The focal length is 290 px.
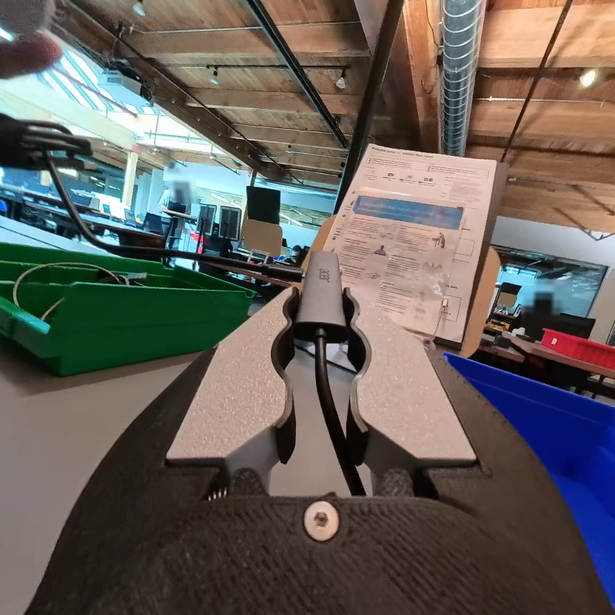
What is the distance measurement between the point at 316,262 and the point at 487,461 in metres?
0.137

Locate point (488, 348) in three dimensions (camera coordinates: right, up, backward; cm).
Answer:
(96.1, -21.7, -150.0)

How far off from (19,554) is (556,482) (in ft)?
1.583

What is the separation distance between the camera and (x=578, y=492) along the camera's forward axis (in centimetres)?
31.4

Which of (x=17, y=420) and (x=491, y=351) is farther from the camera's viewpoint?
(x=491, y=351)

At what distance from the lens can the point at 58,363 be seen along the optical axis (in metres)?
0.303

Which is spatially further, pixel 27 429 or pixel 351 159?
pixel 351 159

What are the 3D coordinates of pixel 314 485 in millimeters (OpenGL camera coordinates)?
(7, -149, -240)

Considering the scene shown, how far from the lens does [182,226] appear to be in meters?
5.048

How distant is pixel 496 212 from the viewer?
54.3 centimetres

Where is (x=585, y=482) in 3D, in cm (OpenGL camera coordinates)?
(34.0, -21.4, -33.5)

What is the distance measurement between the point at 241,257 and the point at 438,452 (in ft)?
14.998

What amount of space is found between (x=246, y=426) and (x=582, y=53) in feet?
12.738

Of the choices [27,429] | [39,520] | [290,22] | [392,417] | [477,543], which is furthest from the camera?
[290,22]

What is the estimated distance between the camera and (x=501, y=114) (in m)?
3.634

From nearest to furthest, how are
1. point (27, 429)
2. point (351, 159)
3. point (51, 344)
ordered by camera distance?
point (27, 429) < point (51, 344) < point (351, 159)

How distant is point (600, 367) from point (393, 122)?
3.433 metres

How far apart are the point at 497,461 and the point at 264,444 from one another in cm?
5.1

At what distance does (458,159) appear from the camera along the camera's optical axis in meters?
0.640

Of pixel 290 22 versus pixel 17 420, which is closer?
pixel 17 420

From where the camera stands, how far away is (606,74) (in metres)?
2.890

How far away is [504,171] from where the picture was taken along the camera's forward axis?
23.51 inches

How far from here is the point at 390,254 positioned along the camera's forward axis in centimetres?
54.9
